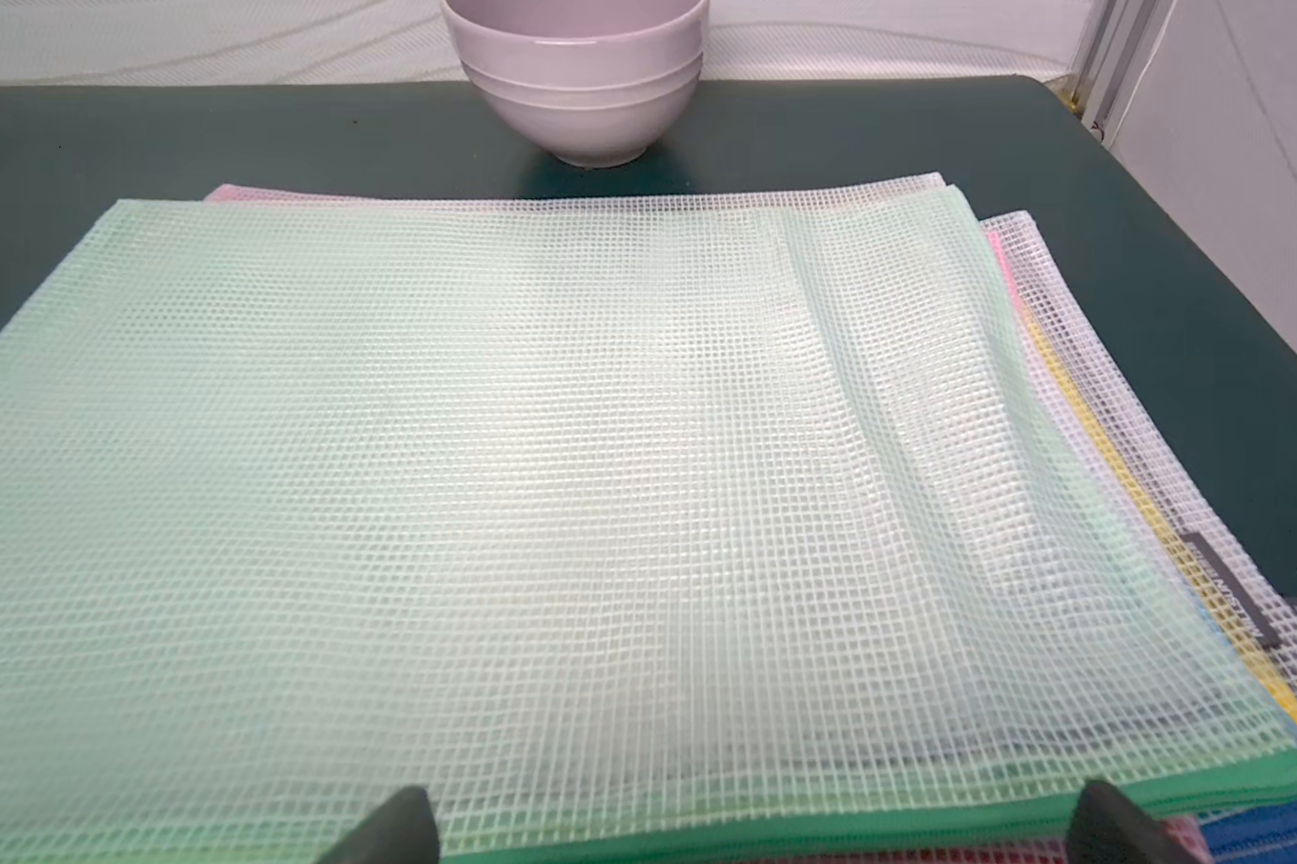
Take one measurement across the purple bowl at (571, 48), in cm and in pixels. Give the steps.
Actual size ≈ 10.5 cm
Edge pixels: (454, 46), (703, 61)
Apparent size = sqrt((703 - 454)^2 + (61 - 46)^2) = 249 px
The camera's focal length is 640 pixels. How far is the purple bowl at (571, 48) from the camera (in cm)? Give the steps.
Depth = focal length * actual size / apparent size = 640 * 10.5 / 249 = 27.0 cm
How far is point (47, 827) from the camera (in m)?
0.136
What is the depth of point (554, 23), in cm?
33.6
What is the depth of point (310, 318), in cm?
24.3
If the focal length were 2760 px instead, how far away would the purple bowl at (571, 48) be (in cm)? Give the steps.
Depth = focal length * actual size / apparent size = 2760 * 10.5 / 249 = 116.4 cm
